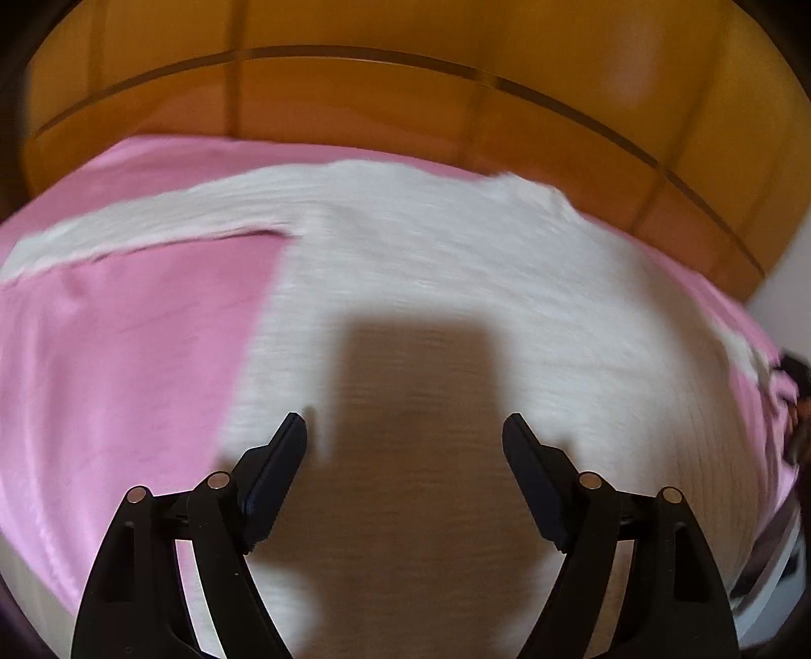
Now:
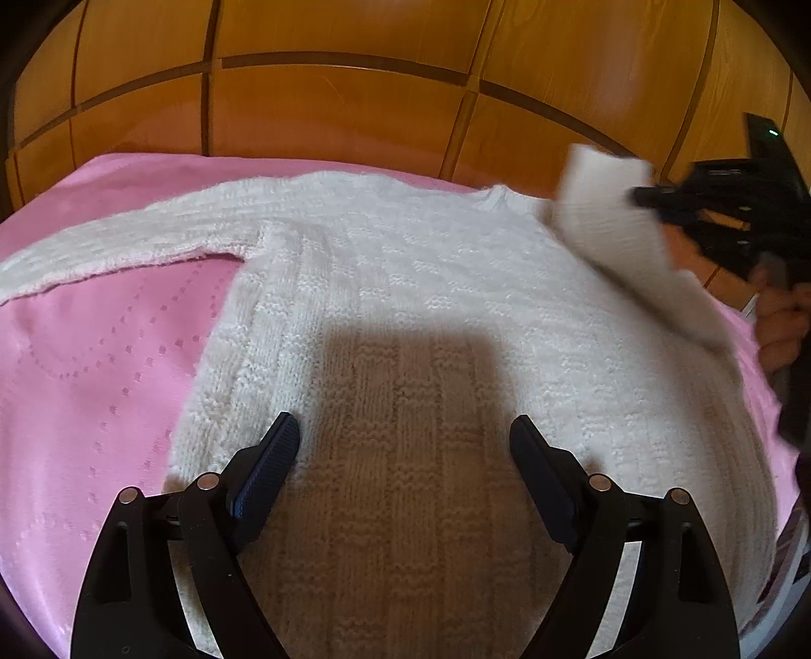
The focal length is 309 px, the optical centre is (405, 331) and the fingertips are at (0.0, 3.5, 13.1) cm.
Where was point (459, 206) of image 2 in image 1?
[472, 194]
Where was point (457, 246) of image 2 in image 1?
[471, 232]
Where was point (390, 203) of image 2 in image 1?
[411, 190]
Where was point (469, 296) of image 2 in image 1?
[480, 281]
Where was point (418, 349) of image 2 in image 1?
[431, 336]
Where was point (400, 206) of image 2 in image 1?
[420, 193]
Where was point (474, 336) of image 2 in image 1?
[481, 323]
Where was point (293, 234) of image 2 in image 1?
[331, 215]
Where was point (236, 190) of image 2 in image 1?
[272, 175]
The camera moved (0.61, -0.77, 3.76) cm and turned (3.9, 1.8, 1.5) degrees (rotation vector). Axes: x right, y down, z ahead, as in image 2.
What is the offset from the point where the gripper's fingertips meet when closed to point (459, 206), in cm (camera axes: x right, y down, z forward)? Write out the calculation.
Same point in image 1: (472, 194)
Lens distortion: too large to triangulate
Depth ≈ 27.1 cm
Right of the camera ≈ 5.1 cm
Down from the camera ≈ -11.7 cm
Offset = (right, down, depth) - fingertips = (5.1, -11.7, 27.1) - (0.0, 3.5, 13.1) = (5.1, -15.2, 14.0) cm
Between the fingers? no
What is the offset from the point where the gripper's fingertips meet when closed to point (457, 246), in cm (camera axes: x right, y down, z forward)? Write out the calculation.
Same point in image 1: (471, 232)
Lens distortion: small
Without the rotation = (471, 232) rotated by (-3.9, -1.8, -1.5) degrees = (457, 254)
Parallax in y = 254 - 246 = 8 px, too small to triangulate
Depth ≈ 21.3 cm
Right of the camera ≈ 3.7 cm
Down from the camera ≈ -6.1 cm
Offset = (right, down, depth) - fingertips = (3.7, -6.1, 21.3) - (0.0, 3.5, 13.1) = (3.7, -9.6, 8.2) cm
Between the fingers? no
